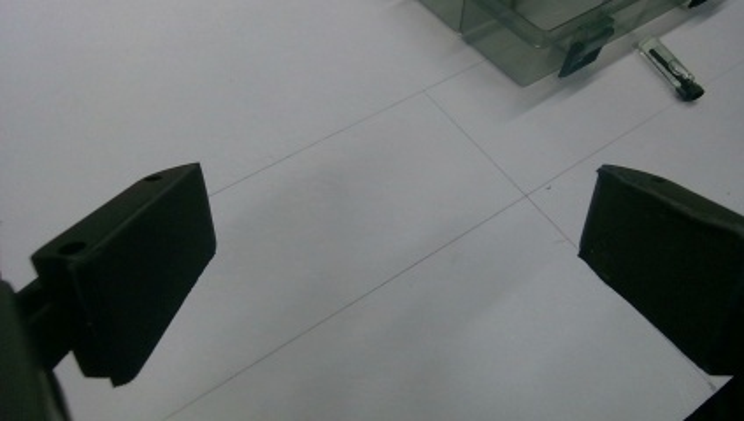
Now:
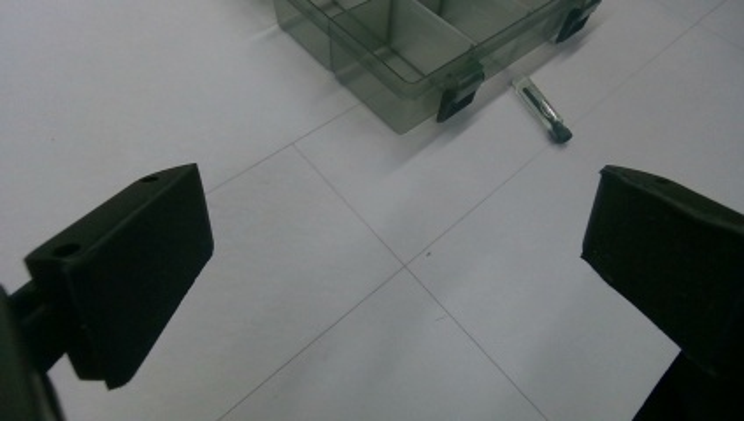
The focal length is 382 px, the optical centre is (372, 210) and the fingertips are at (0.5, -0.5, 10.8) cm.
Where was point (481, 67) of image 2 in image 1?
[612, 22]
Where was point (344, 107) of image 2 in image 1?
[470, 63]
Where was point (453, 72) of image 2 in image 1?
[584, 25]
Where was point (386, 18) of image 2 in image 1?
out of view
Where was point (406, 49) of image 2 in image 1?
[531, 14]
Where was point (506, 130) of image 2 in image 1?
[629, 87]
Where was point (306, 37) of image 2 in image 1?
[437, 2]
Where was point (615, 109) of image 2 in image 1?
out of view
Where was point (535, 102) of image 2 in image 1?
[662, 62]
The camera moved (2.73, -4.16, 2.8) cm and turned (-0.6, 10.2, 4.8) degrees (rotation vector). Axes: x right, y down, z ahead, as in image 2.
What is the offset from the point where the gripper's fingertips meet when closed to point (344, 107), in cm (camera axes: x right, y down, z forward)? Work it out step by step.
Same point in image 1: (470, 63)
Lens distortion: small
Without the rotation = (470, 63) rotated by (0.6, -10.2, -4.8) degrees = (388, 58)
Shift in y = 58 - 107 = -49 px
Pixels from centre = 58 - 210 = -152 px
Depth = (focal length * move down - pixels from centre * move ahead) / shift = (382 * (-4.16) - (-152) * 2.8) / (-49) = (-1589.12 - (-425.6)) / (-49) = -1163.52 / (-49) = 23.7 cm
Right of the camera = (x - centre x) * depth / focal length = (344 - 372) * 23.7 / 382 = -1.7 cm
Down from the camera = (y - centre y) * depth / focal length = (107 - 210) * 23.7 / 382 = -6.4 cm
From the fingertips = (right, down, depth) - fingertips = (-1.7, -6.4, 23.7) - (0.5, -0.5, 10.8) = (-2.2, -5.9, 12.9) cm
Between the fingers? no
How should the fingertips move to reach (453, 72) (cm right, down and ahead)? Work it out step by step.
Same point in image 1: (584, 25)
Lens distortion: small
Without the rotation = (584, 25) rotated by (0.6, -10.2, -4.8) degrees = (488, 21)
Shift in y = 21 - 72 = -51 px
Pixels from centre = 21 - 210 = -189 px
Depth = (focal length * move down - pixels from centre * move ahead) / shift = (382 * (-4.16) - (-189) * 2.8) / (-51) = (-1589.12 - (-529.2)) / (-51) = -1059.92 / (-51) = 20.8 cm
Right of the camera = (x - centre x) * depth / focal length = (453 - 372) * 20.8 / 382 = 4.4 cm
Down from the camera = (y - centre y) * depth / focal length = (72 - 210) * 20.8 / 382 = -7.5 cm
From the fingertips = (right, down, depth) - fingertips = (4.4, -7.5, 20.8) - (0.5, -0.5, 10.8) = (3.9, -7.0, 10.0) cm
Between the fingers? no
